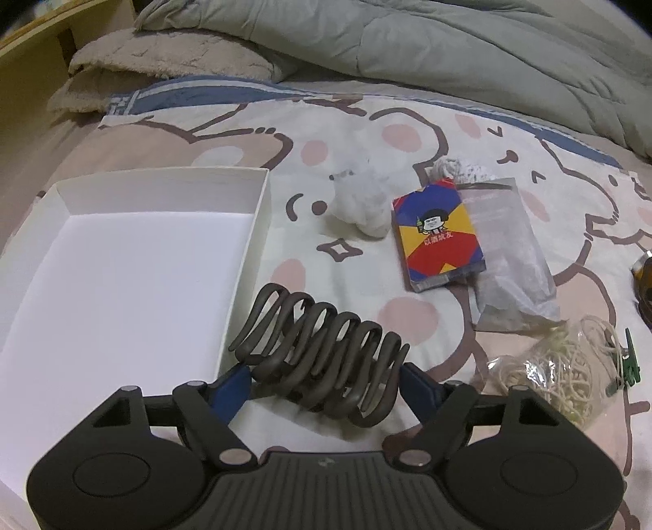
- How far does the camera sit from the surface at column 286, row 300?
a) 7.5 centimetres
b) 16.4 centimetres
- b)
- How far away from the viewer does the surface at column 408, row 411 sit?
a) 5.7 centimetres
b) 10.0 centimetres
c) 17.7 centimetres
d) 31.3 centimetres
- c)
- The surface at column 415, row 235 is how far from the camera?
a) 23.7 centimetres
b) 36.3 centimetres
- a)
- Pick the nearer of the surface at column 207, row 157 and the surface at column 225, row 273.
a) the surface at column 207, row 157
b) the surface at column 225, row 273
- b)
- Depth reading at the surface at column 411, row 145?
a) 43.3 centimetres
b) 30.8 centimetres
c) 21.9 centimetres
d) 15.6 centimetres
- b)
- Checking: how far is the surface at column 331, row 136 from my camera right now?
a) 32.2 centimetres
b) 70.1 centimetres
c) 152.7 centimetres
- a)
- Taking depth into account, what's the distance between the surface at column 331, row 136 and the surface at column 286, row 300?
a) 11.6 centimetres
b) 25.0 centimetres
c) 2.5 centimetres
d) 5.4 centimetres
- b)
